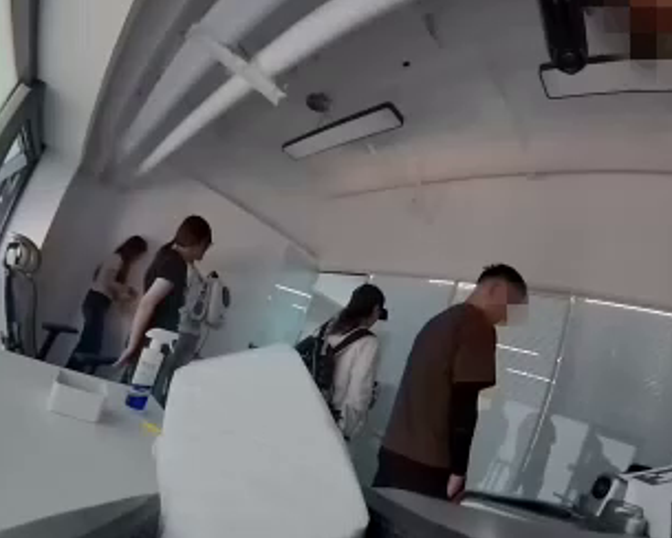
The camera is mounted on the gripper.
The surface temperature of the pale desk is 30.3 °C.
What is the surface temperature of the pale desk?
30.3 °C

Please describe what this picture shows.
The picture shows a tilted, wide-angle view of a bright indoor room with four people standing beyond a pale desk, on which a spray bottle and a small white container rest, with a large white object in the foreground and light fixtures overhead.

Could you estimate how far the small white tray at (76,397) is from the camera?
It's roughly 1.7 feet from the lens.

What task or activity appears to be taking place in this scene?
Several people appear to be standing and working at different spots around a room.

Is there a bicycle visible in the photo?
No, there is no bicycle visible in the photo.

